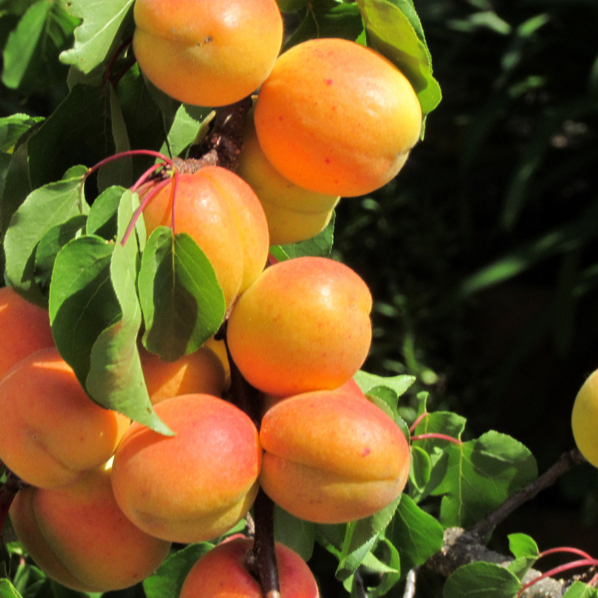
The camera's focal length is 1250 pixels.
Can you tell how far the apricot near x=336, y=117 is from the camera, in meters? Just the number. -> 0.374
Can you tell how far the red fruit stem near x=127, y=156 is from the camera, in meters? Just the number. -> 0.404
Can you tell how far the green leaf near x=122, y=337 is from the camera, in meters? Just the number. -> 0.339
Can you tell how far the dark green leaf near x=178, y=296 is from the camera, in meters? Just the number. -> 0.363
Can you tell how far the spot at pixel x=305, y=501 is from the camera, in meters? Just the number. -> 0.358
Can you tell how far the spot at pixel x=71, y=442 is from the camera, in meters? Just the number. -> 0.357
